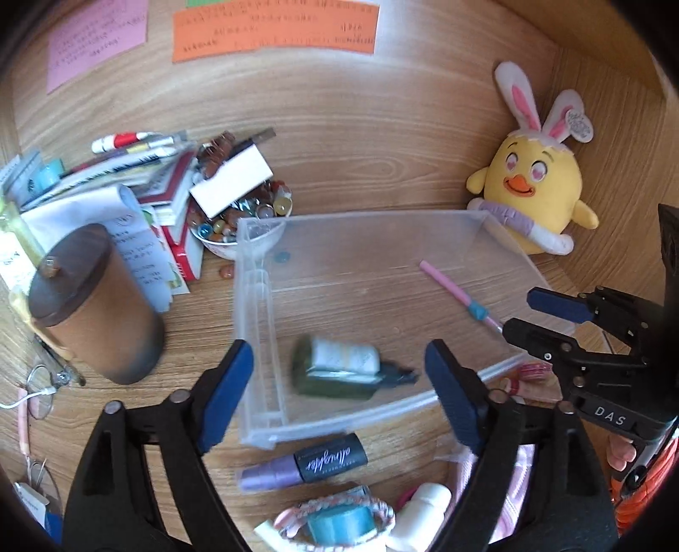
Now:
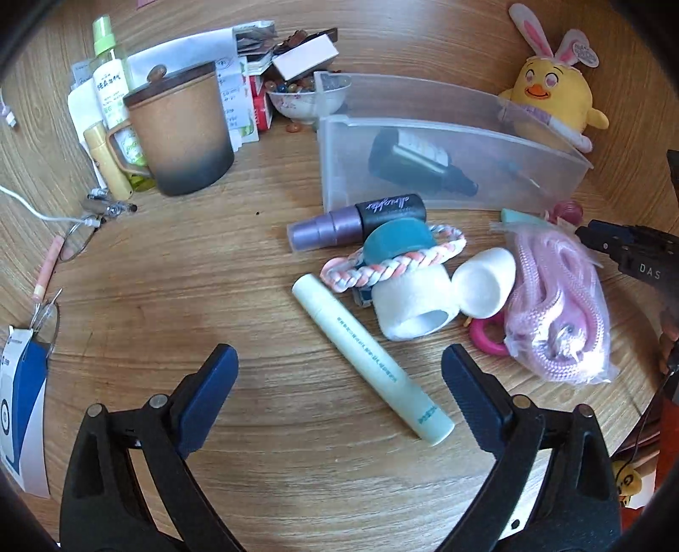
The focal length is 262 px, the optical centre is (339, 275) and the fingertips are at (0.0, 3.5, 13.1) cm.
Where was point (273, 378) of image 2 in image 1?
out of view
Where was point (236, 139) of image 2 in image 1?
[165, 293]
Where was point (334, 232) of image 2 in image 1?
[276, 483]
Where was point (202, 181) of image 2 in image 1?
[140, 375]
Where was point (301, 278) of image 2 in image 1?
[259, 525]
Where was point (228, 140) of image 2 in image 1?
[154, 317]
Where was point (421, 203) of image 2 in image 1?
[358, 445]
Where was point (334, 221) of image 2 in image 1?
[275, 473]
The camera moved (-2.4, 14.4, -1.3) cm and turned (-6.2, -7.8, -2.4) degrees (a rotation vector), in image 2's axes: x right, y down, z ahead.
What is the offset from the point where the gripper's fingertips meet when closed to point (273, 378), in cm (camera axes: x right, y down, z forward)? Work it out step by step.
In image 1: out of view, so can't triangulate
Depth by eye ~ 11.8 cm
Right of the camera ~ -3.2 cm
Down from the camera ~ 5.0 cm
From the fingertips = (right, down, depth) - fingertips = (-3.2, 5.0, 11.8) - (0.0, 3.5, 13.1) = (-3.2, 1.5, -1.3) cm
Between the fingers? maybe
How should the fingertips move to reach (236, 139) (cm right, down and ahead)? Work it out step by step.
In image 1: (165, 293)
Lens distortion: too large to triangulate
Depth by eye ~ 25.6 cm
Right of the camera ~ -11.9 cm
Down from the camera ~ -15.8 cm
From the fingertips = (right, down, depth) - fingertips = (-11.9, -15.8, 25.6) - (0.0, 3.5, 13.1) = (-11.9, -19.3, 12.5) cm
Between the fingers? no
